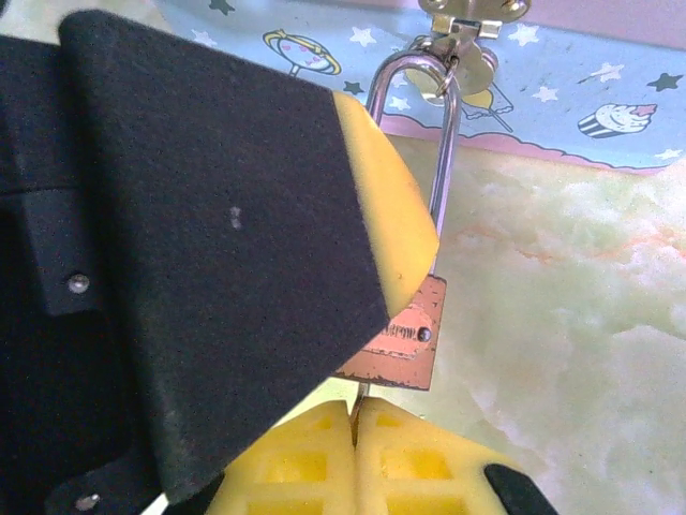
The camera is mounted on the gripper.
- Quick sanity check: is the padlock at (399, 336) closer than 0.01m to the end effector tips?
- no
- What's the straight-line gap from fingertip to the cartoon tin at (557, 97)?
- approximately 9.9cm
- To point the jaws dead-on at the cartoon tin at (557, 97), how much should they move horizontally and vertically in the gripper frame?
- right 5.5cm, then up 6.5cm
